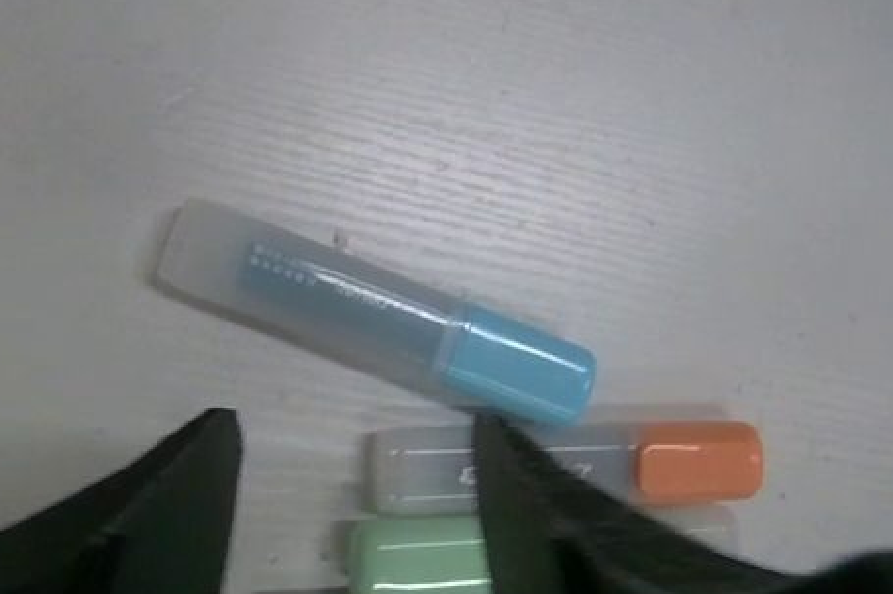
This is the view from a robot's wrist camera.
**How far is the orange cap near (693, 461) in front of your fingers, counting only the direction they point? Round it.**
3 cm from the fingertips.

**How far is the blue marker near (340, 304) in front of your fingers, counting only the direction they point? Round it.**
5 cm from the fingertips.

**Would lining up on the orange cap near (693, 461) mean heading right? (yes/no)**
Yes.

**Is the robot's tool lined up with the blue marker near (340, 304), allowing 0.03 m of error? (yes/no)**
Yes.

